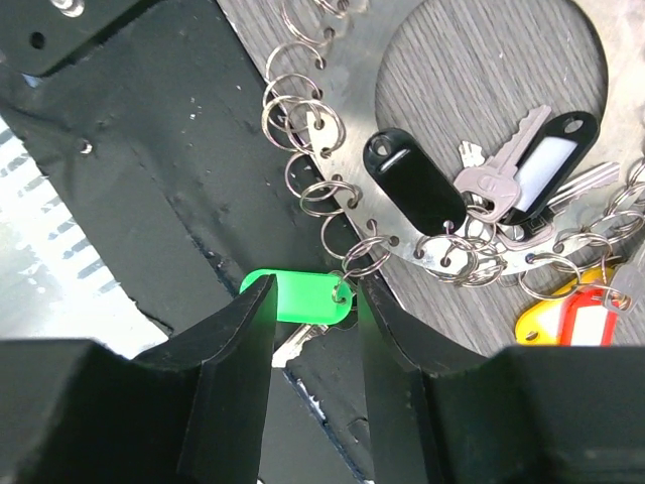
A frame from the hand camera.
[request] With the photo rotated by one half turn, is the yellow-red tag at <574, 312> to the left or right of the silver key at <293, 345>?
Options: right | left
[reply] left
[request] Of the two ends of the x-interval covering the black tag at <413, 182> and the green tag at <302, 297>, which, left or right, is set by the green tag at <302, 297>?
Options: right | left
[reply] left
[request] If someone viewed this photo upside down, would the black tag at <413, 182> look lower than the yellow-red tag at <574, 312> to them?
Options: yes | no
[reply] yes
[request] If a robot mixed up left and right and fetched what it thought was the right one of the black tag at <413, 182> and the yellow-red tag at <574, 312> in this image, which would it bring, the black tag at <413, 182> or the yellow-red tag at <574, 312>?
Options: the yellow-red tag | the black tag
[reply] the black tag
